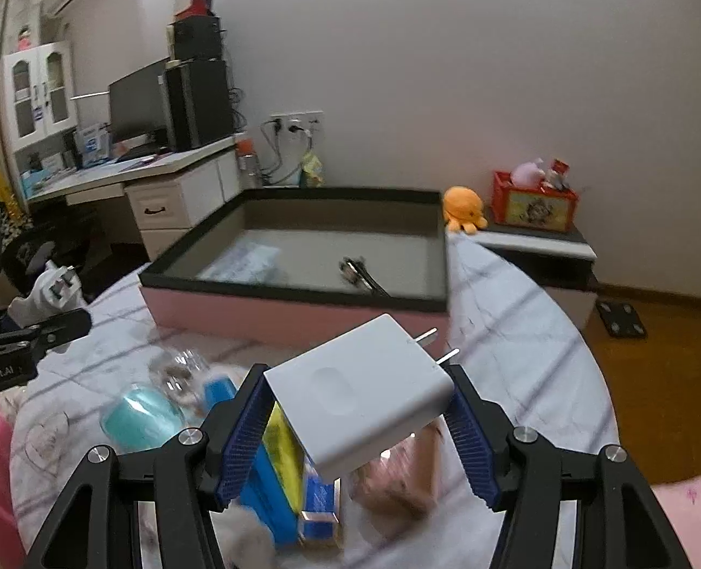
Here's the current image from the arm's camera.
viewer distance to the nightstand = 100.6 cm
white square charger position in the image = (362, 392)
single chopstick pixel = not in view
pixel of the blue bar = (259, 478)
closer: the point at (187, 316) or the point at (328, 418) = the point at (328, 418)
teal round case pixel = (142, 417)
